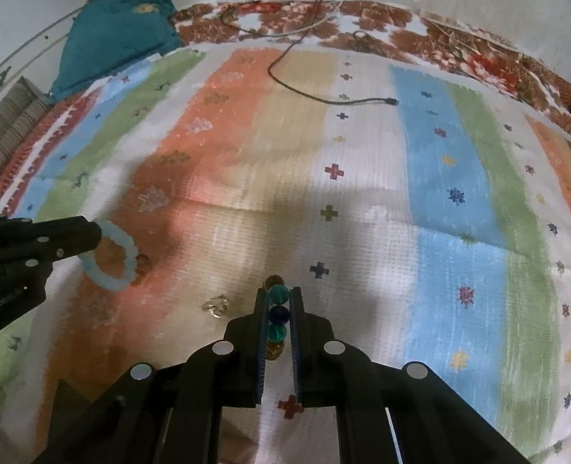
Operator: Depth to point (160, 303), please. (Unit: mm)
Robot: 207
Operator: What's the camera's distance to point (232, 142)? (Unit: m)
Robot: 0.305
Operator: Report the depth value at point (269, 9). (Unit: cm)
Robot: 57.0
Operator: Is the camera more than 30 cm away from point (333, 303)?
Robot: No.
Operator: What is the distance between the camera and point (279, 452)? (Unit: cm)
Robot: 14.3
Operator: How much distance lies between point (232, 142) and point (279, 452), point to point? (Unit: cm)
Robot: 31.9
